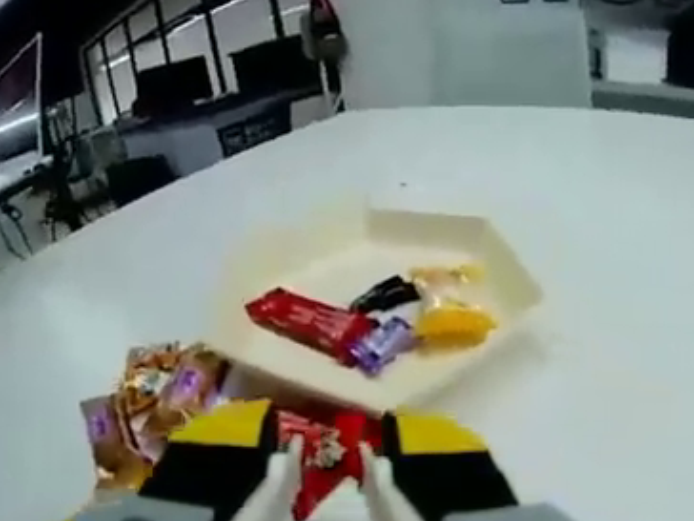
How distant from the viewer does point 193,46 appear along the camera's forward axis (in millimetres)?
3760

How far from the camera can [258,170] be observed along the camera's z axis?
2.265 feet

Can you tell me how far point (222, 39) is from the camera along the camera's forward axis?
11.663 ft

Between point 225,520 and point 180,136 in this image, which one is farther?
point 180,136

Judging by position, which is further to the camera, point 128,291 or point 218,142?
point 218,142

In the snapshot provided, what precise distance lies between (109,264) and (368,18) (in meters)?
2.43

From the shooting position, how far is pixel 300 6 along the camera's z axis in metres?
3.01

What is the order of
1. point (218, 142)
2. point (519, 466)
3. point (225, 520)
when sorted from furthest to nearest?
point (218, 142) > point (519, 466) > point (225, 520)

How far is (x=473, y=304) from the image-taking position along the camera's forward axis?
25.3cm

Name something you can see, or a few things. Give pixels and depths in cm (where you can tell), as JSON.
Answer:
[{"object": "small red packet", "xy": [323, 447]}, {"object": "long red bar", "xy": [311, 321], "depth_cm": 25.2}, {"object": "tray", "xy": [519, 285], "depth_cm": 23.4}]

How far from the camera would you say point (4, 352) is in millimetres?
282

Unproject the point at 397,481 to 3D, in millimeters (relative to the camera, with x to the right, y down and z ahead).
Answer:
(11, 46, 73)

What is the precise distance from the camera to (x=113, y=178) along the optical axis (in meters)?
2.36

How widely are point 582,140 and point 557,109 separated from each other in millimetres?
310

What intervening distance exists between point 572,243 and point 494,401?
19.1 centimetres

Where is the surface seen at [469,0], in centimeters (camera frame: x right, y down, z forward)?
(80.4, -160.7, 204.1)

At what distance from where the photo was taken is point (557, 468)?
151 mm

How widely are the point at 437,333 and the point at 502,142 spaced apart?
513 mm
